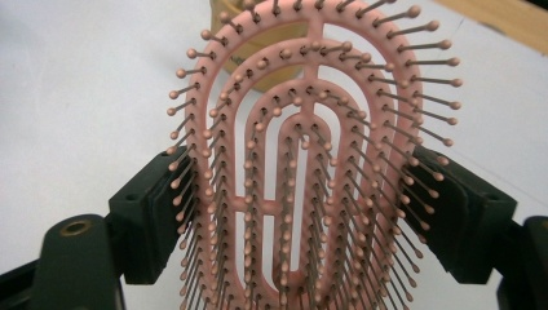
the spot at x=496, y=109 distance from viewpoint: 24 cm.
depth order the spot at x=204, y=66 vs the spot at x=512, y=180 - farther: The spot at x=512, y=180.
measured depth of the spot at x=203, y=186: 8 cm.
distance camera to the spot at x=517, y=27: 28 cm.
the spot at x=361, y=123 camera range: 8 cm.
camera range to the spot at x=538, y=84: 25 cm.
